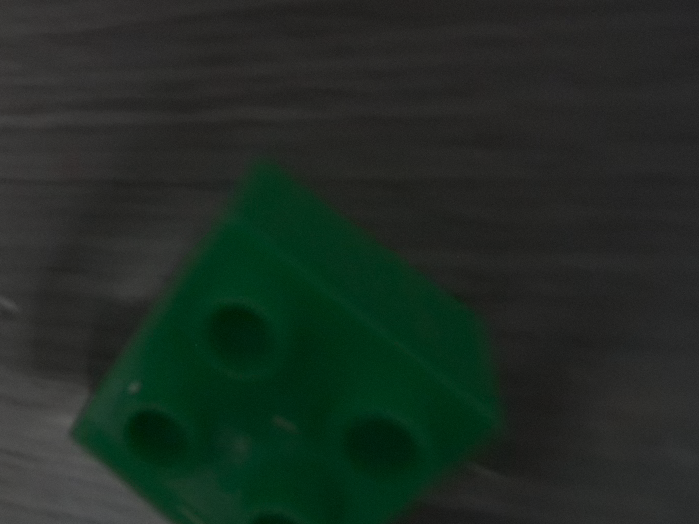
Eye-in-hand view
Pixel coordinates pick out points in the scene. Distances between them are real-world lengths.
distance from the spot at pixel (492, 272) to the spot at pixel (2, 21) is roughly 3 inches
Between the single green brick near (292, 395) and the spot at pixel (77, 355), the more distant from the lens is the spot at pixel (77, 355).
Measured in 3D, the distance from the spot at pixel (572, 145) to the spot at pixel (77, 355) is 3 inches.
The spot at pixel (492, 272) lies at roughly 4 inches from the camera.
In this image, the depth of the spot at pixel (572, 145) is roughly 3 inches.
